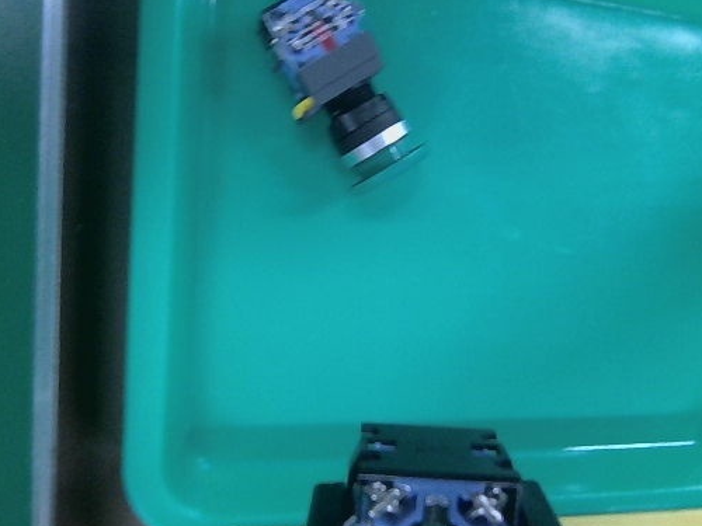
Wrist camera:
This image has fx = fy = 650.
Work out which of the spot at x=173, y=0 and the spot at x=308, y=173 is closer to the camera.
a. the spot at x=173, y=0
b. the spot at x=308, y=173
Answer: a. the spot at x=173, y=0
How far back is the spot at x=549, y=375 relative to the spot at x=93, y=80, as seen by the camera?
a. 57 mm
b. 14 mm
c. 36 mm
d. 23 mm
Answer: a. 57 mm
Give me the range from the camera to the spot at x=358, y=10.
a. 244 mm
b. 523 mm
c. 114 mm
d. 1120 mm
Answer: a. 244 mm
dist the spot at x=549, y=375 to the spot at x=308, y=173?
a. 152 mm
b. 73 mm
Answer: a. 152 mm
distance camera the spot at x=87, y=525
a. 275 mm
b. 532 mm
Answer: a. 275 mm
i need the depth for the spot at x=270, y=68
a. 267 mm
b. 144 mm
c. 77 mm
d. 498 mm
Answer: a. 267 mm
